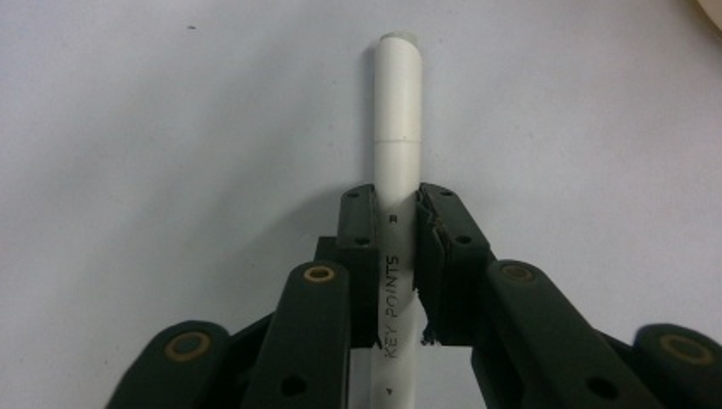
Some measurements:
How far off is the white pen at <397, 154> from the spot at pixel <46, 135>? No need to be exact. Write numbers in words. Eleven centimetres.
From the viewpoint of this shot, is the white pen at <397, 154> under 20 centimetres away? Return a boolean. True
Give me the depth of the spot at pixel <46, 135>. No need to be exact. Write numbers in words. Eleven centimetres.
How far does the spot at pixel <171, 244> lie from the point of view of this shot? No need to be exact. Write numbers in words. Twelve centimetres.
What's the distance between the spot at pixel <237, 297> and the spot at pixel <346, 72>? No need to be exact. Write numbers in words. Eight centimetres.
Range to the spot at pixel <653, 193>? No need to be exact. Write numbers in words. Eleven centimetres.
